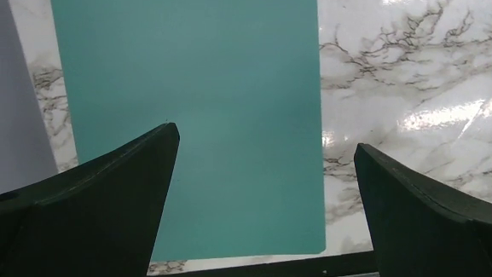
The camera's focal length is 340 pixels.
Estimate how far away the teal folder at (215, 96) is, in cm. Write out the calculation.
Physical size ≈ 24.8 cm
Edges: (69, 104), (319, 91)
Size in the image = √((319 − 69)² + (104 − 91)²) = 250 px
Distance = focal length × physical size / size in the image = 340 × 24.8 / 250 = 33.7 cm
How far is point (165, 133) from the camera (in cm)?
14.4
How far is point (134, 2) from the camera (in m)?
0.309
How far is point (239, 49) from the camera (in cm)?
31.0
